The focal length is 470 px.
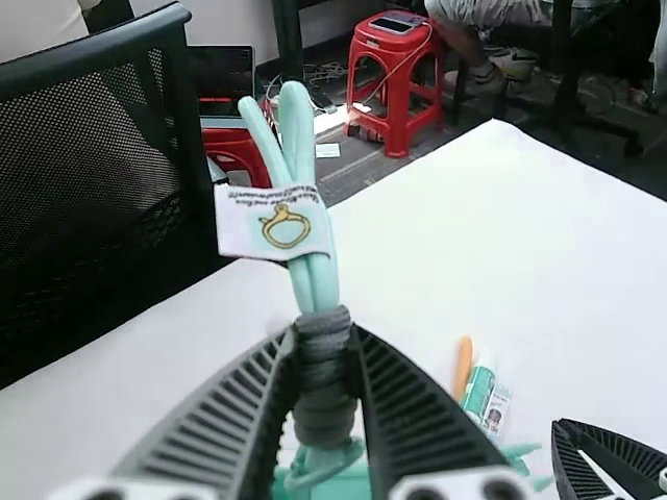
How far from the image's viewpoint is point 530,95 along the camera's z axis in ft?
6.634

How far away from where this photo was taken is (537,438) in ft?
1.240

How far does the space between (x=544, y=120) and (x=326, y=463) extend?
7.005 feet

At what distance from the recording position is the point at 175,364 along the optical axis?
1.456 feet

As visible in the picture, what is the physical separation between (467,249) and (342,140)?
1.669m

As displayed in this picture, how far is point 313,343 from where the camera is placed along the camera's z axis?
126 mm

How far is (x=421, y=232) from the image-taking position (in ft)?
1.801

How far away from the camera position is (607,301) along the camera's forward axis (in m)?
0.467

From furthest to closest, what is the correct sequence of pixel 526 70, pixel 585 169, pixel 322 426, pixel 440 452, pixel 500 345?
1. pixel 526 70
2. pixel 585 169
3. pixel 500 345
4. pixel 322 426
5. pixel 440 452

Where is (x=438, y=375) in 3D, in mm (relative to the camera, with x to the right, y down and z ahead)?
(93, 111, 421)

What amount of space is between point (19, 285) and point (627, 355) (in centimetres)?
69.6

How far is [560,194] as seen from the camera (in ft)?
1.905

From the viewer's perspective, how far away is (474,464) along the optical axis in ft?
0.274

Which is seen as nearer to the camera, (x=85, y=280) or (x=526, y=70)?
(x=85, y=280)

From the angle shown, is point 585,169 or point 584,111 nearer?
point 585,169

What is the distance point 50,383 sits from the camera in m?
0.436

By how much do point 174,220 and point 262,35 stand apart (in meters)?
1.911

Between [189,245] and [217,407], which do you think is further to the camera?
[189,245]

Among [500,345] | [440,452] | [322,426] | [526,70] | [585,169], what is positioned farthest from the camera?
[526,70]

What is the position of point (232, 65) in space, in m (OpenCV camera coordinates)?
(-0.309, -0.568, 1.435)

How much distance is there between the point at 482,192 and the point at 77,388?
1.613 feet

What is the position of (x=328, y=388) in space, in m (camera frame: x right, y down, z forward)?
(-0.002, 0.037, 0.128)

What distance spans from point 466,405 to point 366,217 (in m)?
0.265
